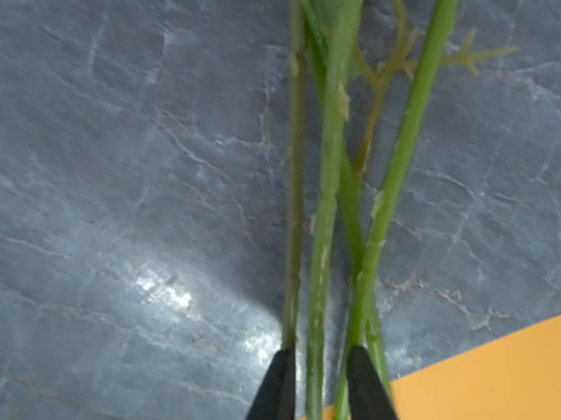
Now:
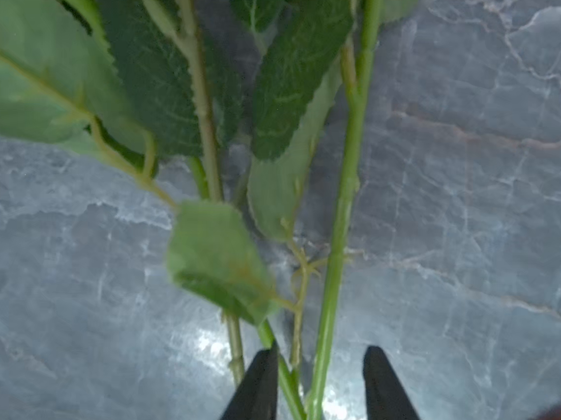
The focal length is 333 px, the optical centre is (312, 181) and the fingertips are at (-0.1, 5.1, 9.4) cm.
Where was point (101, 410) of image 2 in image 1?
[78, 241]
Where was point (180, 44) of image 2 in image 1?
out of view
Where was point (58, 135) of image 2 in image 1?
out of view
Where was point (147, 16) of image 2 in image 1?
out of view
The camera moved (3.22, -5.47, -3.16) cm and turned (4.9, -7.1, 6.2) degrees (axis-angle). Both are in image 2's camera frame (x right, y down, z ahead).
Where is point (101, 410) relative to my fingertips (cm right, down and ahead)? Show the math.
In image 1: (78, 241)
Lens distortion: small, but non-square pixels can throw off triangulation
Estimated depth ≈ 13.3 cm
Right of the camera ≈ -8.5 cm
Down from the camera ≈ 8.6 cm
Offset = (right, down, depth) - fingertips = (-8.5, 8.6, 13.3) - (-0.1, 5.1, 9.4) = (-8.4, 3.5, 3.9) cm
Would closing now pinch that exact spot? no
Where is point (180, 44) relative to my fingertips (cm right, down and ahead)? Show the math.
In image 1: out of view, so can't triangulate
Estimated depth ≈ 8.9 cm
Right of the camera ≈ -3.6 cm
Down from the camera ≈ -3.4 cm
Offset = (right, down, depth) - fingertips = (-3.6, -3.4, 8.9) - (-0.1, 5.1, 9.4) = (-3.5, -8.5, -0.5) cm
Would closing now pinch that exact spot? no
